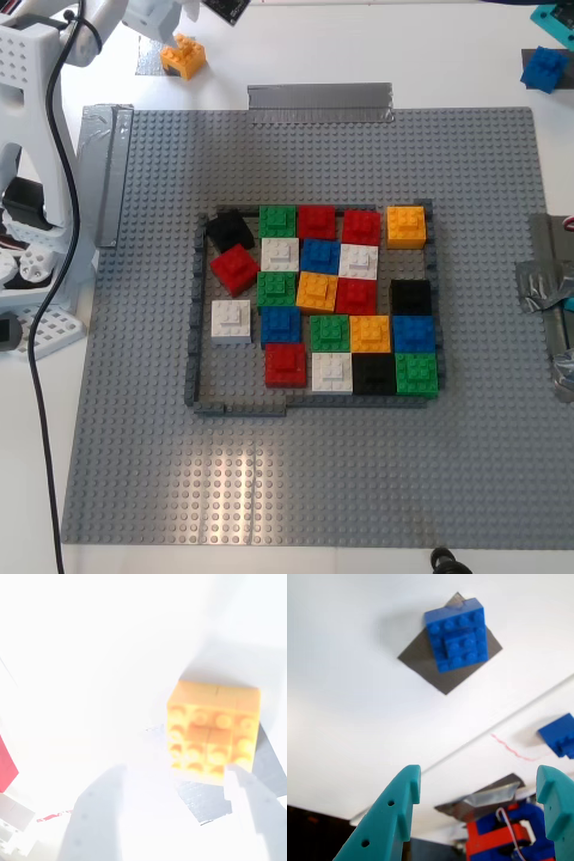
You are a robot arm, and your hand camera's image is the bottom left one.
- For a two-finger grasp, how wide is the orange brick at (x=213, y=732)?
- 3.2cm.
